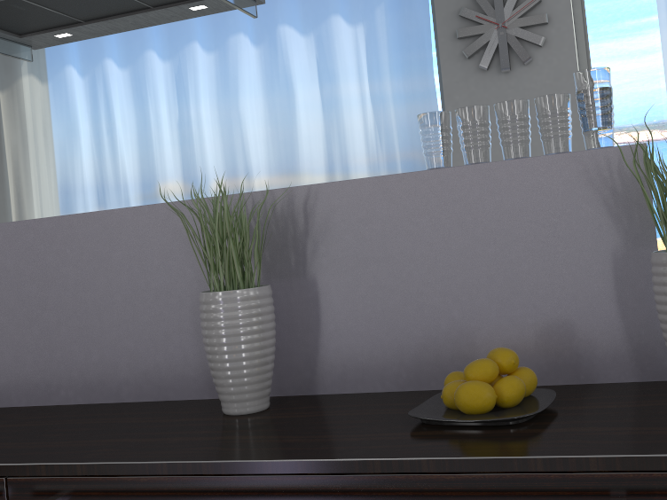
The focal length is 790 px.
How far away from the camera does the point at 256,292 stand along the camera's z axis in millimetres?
1551

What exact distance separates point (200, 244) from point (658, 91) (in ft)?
11.7

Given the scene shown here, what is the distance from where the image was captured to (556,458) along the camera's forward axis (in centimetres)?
106

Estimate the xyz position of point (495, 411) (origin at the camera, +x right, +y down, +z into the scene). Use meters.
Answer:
(0.27, 0.27, 1.31)

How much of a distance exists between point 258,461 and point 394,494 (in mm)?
216

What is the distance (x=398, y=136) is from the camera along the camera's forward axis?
15.3 ft

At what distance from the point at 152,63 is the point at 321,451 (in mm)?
4421

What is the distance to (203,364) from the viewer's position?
178 cm

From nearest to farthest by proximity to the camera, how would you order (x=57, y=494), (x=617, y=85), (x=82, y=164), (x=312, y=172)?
(x=57, y=494) → (x=617, y=85) → (x=312, y=172) → (x=82, y=164)

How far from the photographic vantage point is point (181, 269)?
1.79 m

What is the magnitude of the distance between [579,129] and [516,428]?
3290 millimetres

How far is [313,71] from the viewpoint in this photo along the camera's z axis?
475 centimetres

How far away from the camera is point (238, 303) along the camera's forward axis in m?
1.53

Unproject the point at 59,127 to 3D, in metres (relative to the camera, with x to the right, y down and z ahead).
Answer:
(-1.86, -0.84, 5.41)

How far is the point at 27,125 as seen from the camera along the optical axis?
18.1ft

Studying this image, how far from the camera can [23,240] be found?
1927mm

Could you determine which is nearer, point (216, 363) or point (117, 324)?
point (216, 363)

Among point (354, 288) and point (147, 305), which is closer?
point (354, 288)

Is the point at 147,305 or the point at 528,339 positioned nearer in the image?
the point at 528,339

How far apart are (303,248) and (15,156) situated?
14.6 ft

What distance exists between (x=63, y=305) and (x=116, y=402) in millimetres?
263

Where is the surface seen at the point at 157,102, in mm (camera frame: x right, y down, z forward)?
(-1155, -971, 5191)

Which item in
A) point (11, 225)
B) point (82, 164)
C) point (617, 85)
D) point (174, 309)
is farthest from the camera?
point (82, 164)
